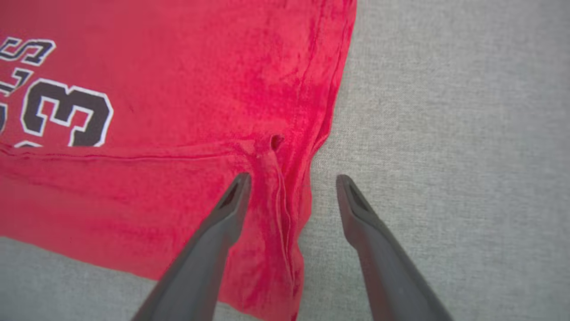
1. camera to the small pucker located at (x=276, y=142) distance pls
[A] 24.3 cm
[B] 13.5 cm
B
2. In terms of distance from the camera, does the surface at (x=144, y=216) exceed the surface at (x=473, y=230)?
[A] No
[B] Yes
B
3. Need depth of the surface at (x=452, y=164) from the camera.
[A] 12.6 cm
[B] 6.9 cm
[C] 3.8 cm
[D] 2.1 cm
A
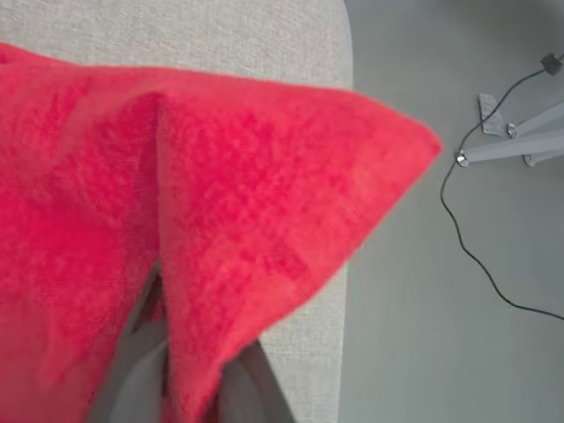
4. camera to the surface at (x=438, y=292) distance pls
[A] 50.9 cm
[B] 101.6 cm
B
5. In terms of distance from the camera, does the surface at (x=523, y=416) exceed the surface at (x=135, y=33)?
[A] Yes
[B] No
A
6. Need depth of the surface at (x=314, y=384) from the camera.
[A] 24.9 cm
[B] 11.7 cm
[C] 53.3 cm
A
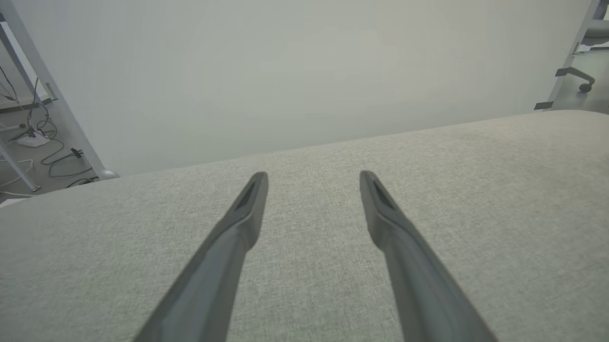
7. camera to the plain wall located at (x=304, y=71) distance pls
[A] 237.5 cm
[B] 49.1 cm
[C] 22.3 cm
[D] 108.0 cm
B
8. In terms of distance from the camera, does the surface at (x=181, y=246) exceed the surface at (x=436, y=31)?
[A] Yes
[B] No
B
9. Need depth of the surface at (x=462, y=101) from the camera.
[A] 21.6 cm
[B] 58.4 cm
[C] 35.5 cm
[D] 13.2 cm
B
